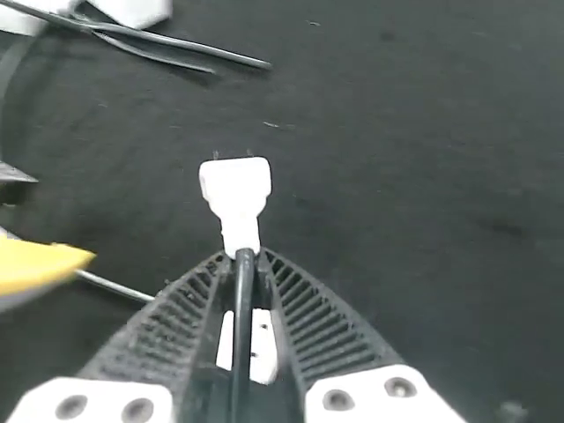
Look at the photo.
Along the camera's viewing axis, point (434,233) is 21.2 centimetres out.
When point (297,93) and point (265,258) are compared by camera distance, the farther is point (297,93).
The camera's distance to point (311,196) comes out to 21.4 centimetres.
A straight line from point (265,258) to point (153,149) would be 12.2 centimetres long.
The distance from the camera to point (153,149) is 21.7 centimetres.
Looking at point (196,83) and point (44,353), the one further back is point (196,83).
